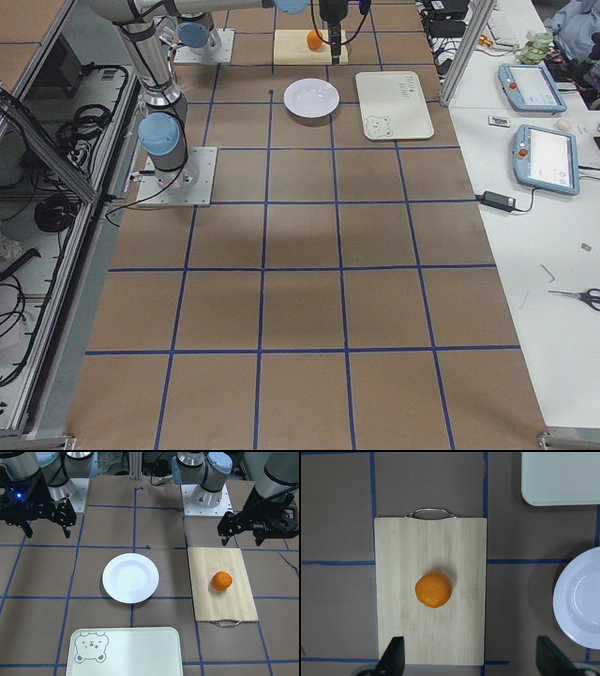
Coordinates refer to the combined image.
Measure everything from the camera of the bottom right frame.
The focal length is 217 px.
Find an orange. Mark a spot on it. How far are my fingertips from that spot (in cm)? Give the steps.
Where the fingertips would meet: at (468, 642), depth ≈ 16.0 cm
Orange: at (433, 589), depth ≈ 40.8 cm
Forward = object depth - fingertip depth = 40.8 - 16.0 = 24.8 cm
Right of the fingertips ≈ -4.6 cm
Down from the fingertips ≈ -1.1 cm
Distance = sqrt(forward^2 + right^2 + down^2) = sqrt(24.8^2 + (-4.6)^2 + (-1.1)^2) = 25.2 cm
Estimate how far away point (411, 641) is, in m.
0.49
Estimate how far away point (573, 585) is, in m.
0.46
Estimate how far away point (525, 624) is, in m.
0.49
